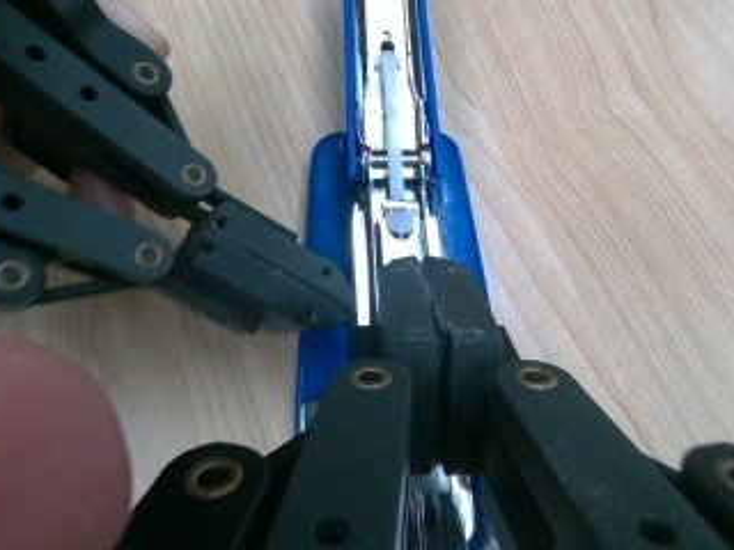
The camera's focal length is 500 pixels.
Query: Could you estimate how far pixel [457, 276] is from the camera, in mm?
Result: Approx. 88 mm.
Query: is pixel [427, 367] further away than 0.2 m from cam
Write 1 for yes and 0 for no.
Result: 0
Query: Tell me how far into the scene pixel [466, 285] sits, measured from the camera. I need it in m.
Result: Approx. 0.085 m.
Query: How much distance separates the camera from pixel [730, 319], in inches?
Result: Approx. 6.0 in.
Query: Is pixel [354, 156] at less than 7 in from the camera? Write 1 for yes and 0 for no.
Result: 1
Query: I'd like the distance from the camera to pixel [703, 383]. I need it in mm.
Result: Approx. 145 mm.
